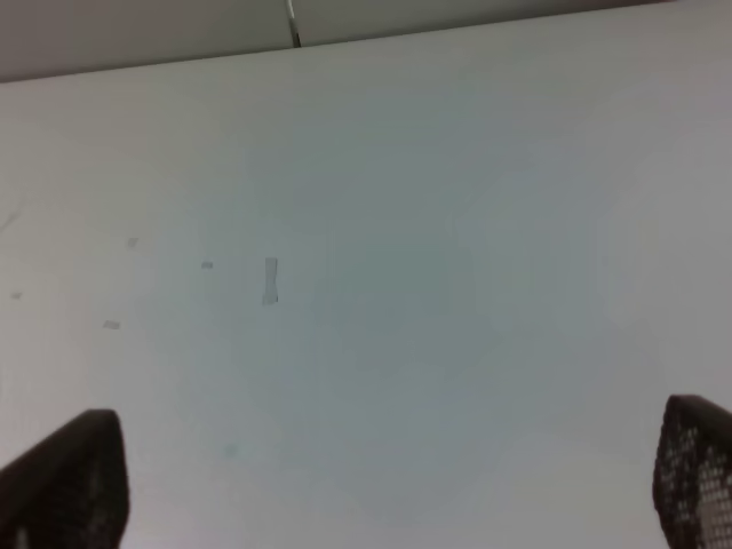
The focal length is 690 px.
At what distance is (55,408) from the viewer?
43.1cm

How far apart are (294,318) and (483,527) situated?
0.18 meters

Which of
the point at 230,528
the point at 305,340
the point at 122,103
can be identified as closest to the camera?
the point at 230,528

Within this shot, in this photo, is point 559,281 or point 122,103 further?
point 122,103

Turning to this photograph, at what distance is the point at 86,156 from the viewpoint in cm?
57.7

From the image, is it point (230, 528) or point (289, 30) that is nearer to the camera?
point (230, 528)

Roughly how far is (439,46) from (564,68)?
0.11 metres

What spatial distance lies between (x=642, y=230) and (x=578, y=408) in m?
0.15

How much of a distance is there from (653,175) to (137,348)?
377 mm

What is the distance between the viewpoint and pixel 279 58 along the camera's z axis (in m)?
0.64

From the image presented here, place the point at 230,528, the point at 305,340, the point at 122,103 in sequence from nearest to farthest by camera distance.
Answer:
the point at 230,528, the point at 305,340, the point at 122,103

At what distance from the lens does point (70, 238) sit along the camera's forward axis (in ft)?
1.71

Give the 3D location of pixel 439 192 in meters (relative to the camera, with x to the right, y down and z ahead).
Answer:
(0.053, -0.061, 0.516)

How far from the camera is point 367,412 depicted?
41.0 centimetres

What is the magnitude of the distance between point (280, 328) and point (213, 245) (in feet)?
0.31

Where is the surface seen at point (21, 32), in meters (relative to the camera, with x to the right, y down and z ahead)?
(-0.304, -0.212, 0.615)

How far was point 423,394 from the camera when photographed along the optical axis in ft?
1.36

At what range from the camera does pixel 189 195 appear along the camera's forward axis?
538mm

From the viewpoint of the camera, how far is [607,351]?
420mm

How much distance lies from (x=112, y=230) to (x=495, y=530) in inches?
13.54

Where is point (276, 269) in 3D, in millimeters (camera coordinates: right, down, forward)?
(-64, -4, 484)

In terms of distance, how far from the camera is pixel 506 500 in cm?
37.0
